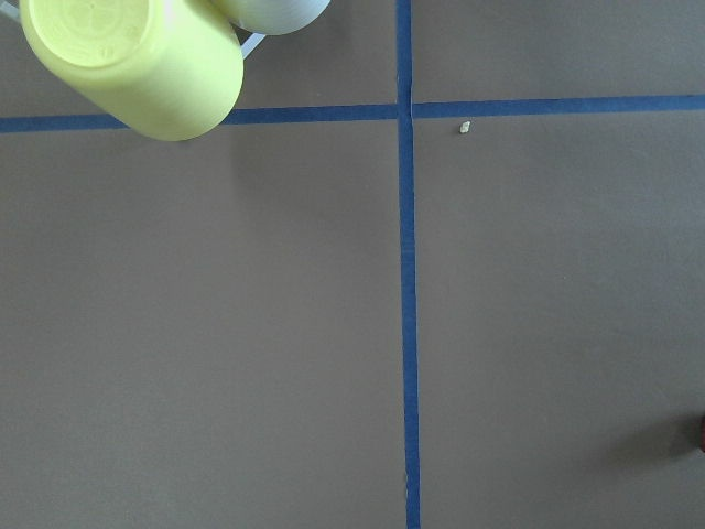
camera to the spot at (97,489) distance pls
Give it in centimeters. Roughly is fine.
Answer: 36 cm.
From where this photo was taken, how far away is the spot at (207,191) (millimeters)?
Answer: 344 mm.
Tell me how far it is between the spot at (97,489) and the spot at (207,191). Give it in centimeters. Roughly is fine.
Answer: 23 cm.
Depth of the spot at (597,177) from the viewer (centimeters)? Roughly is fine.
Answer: 34 cm.
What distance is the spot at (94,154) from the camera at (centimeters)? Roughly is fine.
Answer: 34 cm.
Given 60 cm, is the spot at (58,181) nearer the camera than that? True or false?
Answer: True.
